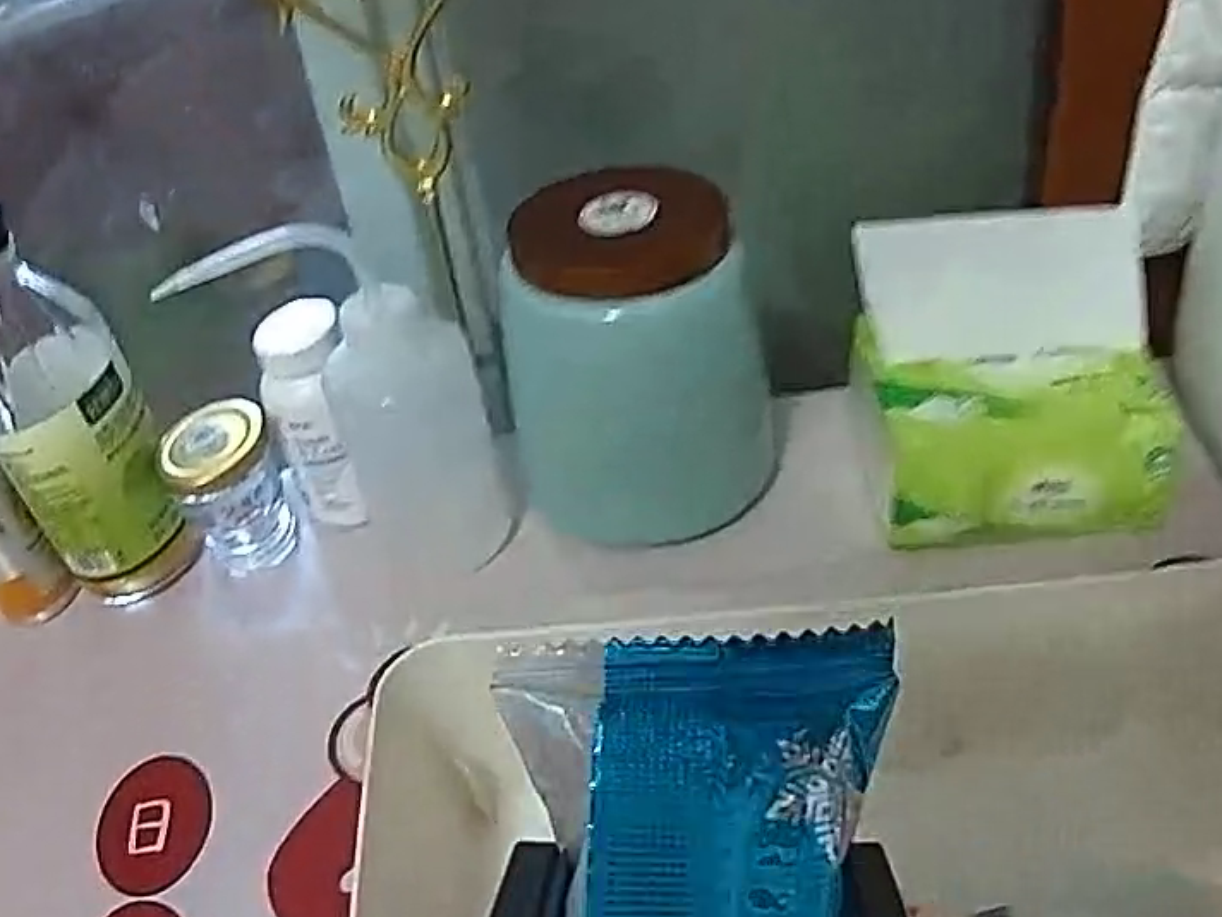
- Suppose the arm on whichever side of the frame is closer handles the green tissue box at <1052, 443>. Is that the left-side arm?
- No
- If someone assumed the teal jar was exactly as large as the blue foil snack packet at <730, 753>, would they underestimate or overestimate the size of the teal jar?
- Underestimate
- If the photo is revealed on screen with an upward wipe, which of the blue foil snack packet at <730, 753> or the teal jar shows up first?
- The blue foil snack packet
